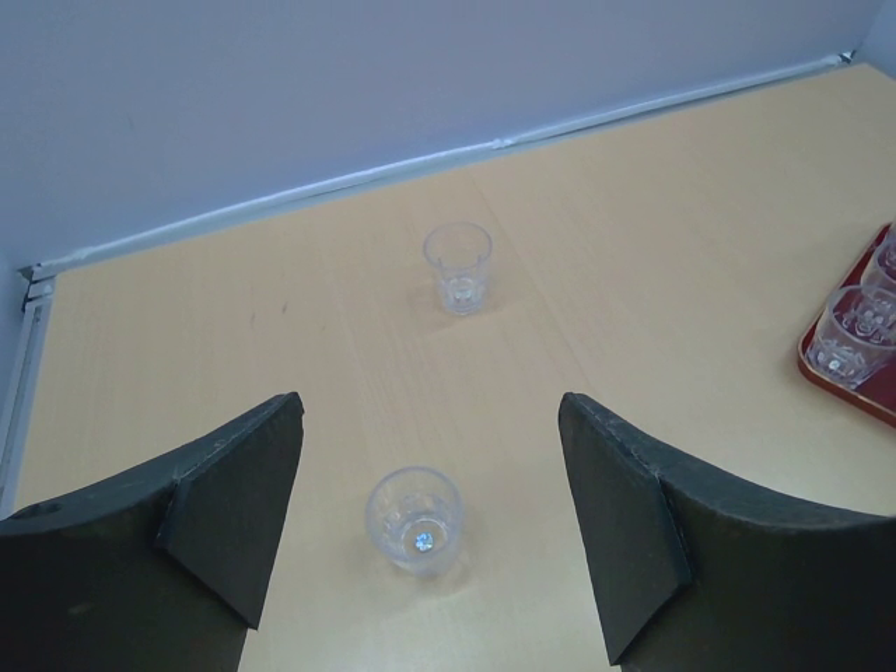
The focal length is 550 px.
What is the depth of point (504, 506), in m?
0.426
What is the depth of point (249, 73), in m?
0.574
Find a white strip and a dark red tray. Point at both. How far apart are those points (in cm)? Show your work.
White strip: at (310, 195), depth ≈ 68.9 cm
Dark red tray: at (875, 395), depth ≈ 45.2 cm
Offset across the image ≈ 58.1 cm
Depth offset = 68.9 − 45.2 = 23.7 cm
Total distance = √(offset across the image² + depth offset²) = √(58.1² + 23.7²) = 62.7 cm
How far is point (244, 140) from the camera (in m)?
0.627
